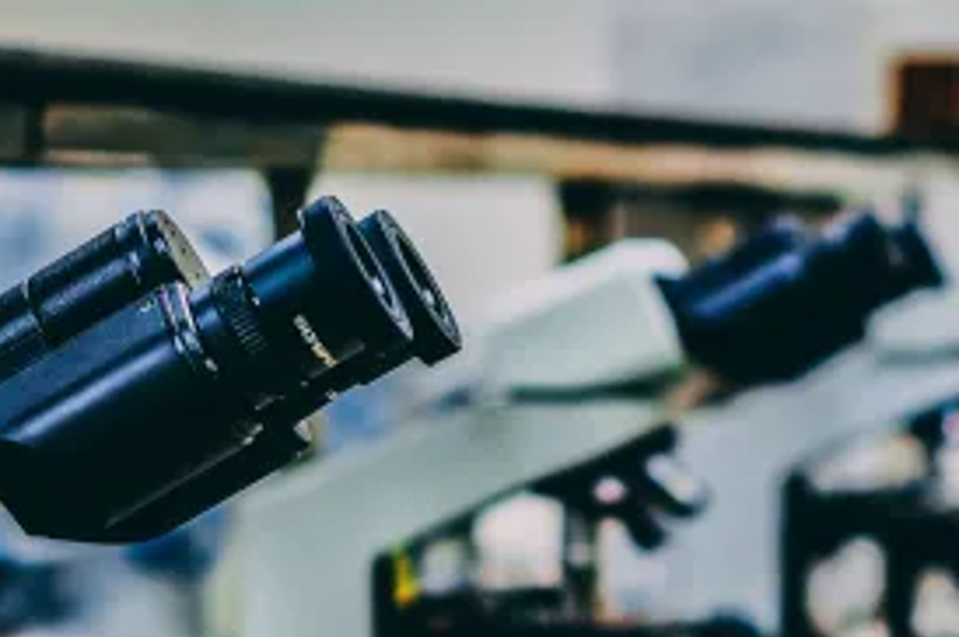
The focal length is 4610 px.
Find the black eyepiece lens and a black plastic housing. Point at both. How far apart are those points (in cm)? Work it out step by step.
Black eyepiece lens: at (309, 313), depth ≈ 116.3 cm
Black plastic housing: at (166, 369), depth ≈ 116.4 cm
Gap across the image ≈ 3.9 cm
Depth gap = 116.4 - 116.3 = 0.1 cm
Total distance = √(gap across the image² + depth gap²) = √(3.9² + 0.1²) = 3.9 cm
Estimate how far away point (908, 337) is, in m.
3.21
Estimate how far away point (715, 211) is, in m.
3.20
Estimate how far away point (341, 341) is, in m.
1.17
